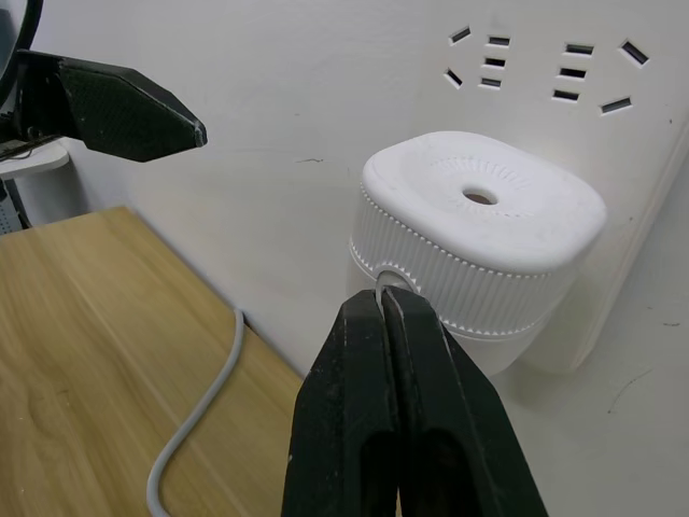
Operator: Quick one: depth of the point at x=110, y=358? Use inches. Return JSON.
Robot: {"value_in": 14.1}
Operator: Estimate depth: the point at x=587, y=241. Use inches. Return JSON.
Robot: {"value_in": 4.2}
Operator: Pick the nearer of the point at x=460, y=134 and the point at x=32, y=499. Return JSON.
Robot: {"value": "point at x=460, y=134"}
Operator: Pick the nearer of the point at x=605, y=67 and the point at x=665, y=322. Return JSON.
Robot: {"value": "point at x=605, y=67"}
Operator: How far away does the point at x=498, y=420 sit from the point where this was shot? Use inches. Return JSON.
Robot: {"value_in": 2.4}
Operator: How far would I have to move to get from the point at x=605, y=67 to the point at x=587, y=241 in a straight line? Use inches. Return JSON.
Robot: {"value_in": 2.2}
